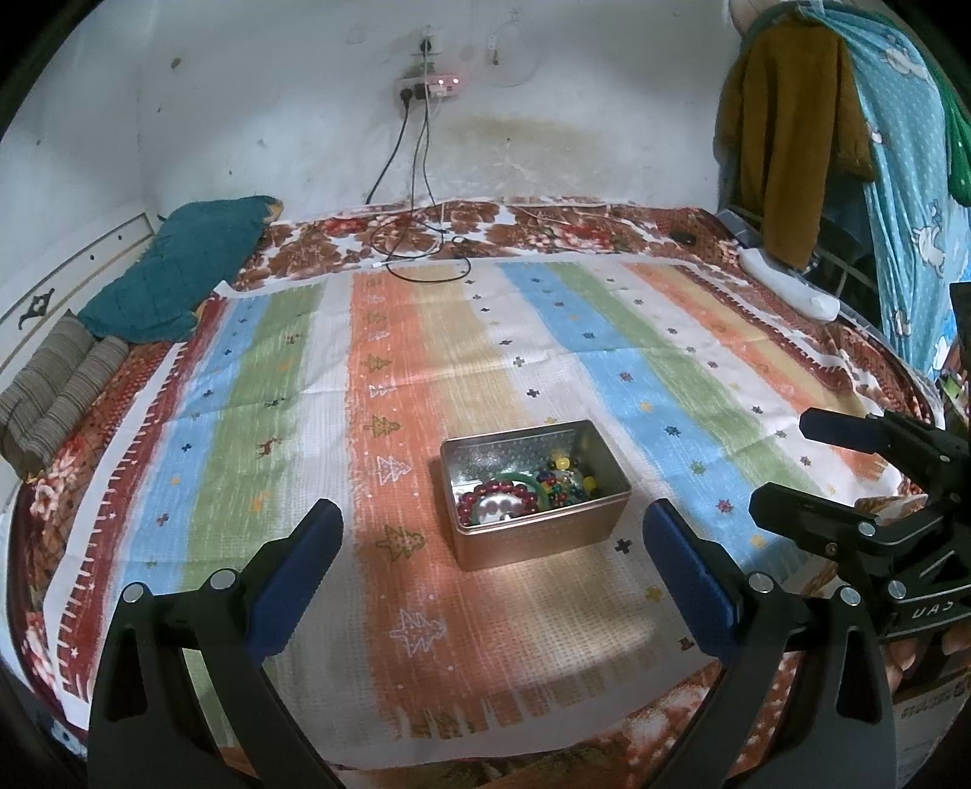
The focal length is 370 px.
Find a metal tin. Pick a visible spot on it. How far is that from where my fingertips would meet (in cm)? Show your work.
Where the fingertips would meet: pixel (491, 498), depth ≈ 13.1 cm
Metal tin: pixel (470, 461), depth ≈ 33.5 cm
Forward = object depth - fingertip depth = 33.5 - 13.1 = 20.4 cm
Right of the fingertips ≈ -1.9 cm
Down from the fingertips ≈ 2.0 cm
Distance = √(forward² + right² + down²) = √(20.4² + (-1.9)² + 2.0²) = 20.6 cm
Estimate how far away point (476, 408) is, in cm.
44.7
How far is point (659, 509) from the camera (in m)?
0.101
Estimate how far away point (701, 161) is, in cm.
106.4
